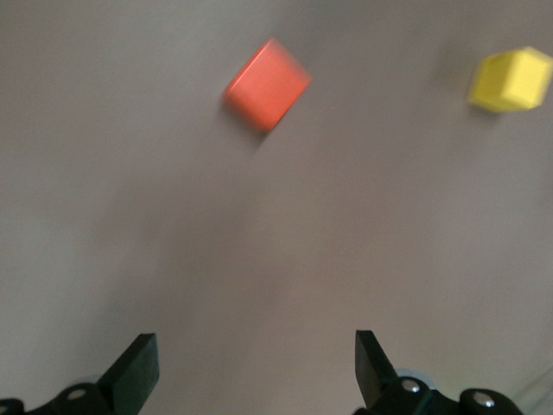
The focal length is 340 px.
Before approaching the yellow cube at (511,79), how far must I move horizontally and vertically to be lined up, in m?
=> right by 0.251 metres, up by 0.182 metres
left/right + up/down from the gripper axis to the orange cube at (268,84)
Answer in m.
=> right by 0.001 metres, up by 0.156 metres
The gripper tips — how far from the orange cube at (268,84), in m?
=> about 0.197 metres
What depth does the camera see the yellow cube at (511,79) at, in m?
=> about 0.344 metres
